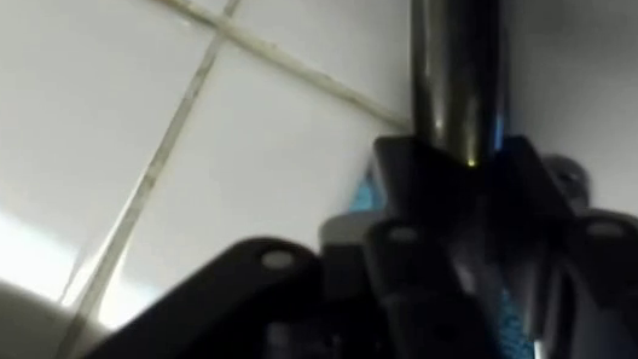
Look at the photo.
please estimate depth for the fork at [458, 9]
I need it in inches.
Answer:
6.2
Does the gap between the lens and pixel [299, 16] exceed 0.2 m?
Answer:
No
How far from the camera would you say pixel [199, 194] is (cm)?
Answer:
18.7
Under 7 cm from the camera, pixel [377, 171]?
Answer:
No
